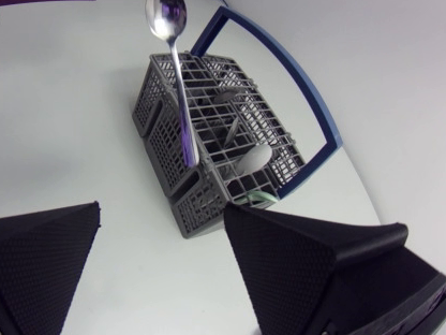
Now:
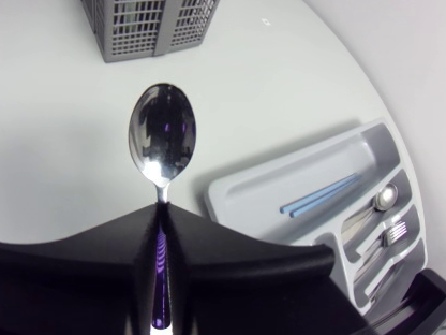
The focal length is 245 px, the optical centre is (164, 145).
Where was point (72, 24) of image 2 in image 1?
[139, 176]
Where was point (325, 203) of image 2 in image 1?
hidden
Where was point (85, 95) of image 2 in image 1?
[171, 276]
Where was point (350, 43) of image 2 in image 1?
[356, 158]
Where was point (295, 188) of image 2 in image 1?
hidden
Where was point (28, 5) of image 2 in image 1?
[76, 129]
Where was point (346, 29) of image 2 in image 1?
[355, 146]
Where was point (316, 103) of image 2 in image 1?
hidden
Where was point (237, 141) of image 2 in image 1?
hidden
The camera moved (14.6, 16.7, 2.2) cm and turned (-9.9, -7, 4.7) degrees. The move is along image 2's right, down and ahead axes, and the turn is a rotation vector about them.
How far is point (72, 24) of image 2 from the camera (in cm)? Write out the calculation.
Match in image 1: (139, 176)
Lens distortion: too large to triangulate
Estimated depth ≈ 31.5 cm
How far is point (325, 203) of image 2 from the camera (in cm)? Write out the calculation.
Match in image 1: hidden, so can't triangulate
Estimated depth ≈ 25.7 cm
